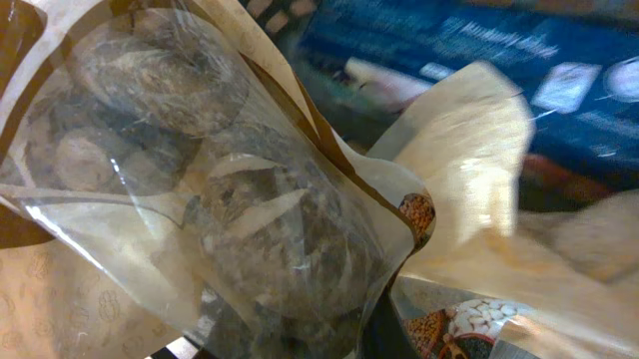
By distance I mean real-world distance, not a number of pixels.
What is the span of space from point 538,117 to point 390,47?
3.05 inches

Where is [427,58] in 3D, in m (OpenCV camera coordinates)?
(0.055, -0.060, 0.160)

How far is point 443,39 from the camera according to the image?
158mm

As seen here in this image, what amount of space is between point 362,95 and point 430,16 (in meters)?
0.051

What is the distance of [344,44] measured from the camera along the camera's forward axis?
0.597ft

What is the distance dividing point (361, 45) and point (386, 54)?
1.6cm

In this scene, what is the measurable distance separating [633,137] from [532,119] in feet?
0.110

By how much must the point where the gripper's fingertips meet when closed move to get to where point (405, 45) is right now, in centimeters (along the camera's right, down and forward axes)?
(4.6, -10.3, 7.1)

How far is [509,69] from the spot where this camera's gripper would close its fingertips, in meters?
0.130

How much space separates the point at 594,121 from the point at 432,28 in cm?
8.2

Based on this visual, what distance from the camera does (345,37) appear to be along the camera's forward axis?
0.182 m

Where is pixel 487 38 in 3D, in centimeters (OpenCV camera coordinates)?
(8.0, -6.6, 15.0)

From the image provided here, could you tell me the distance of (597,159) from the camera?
0.425 feet

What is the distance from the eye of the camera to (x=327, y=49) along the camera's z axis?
0.187 metres

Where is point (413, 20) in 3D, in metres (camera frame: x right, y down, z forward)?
(0.050, -0.082, 0.167)

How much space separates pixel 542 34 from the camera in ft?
0.463

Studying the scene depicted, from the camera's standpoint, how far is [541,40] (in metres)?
0.141

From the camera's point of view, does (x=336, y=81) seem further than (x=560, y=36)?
Yes

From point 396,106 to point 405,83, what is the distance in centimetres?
1.2

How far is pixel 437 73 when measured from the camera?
15.8cm

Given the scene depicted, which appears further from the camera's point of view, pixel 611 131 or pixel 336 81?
pixel 336 81

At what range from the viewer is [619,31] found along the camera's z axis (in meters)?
0.130
